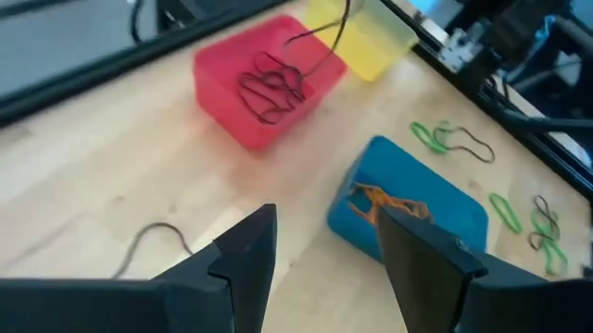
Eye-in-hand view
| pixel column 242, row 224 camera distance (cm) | 8.7 |
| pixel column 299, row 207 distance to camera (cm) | 36.7 |
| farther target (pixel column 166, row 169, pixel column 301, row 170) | pixel column 301, row 170 |
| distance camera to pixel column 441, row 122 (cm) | 55.8 |
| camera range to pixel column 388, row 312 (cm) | 34.4 |
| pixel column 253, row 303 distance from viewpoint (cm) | 7.4 |
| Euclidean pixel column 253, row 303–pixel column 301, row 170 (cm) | 32.1 |
